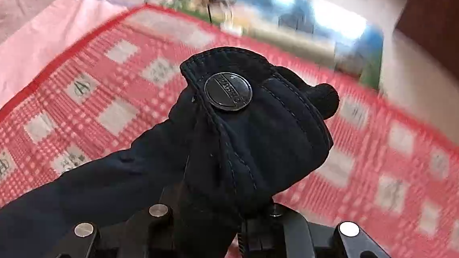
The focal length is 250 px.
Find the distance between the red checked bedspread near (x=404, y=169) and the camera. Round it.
That's 22 centimetres.

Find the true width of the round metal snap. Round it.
2 centimetres wide.

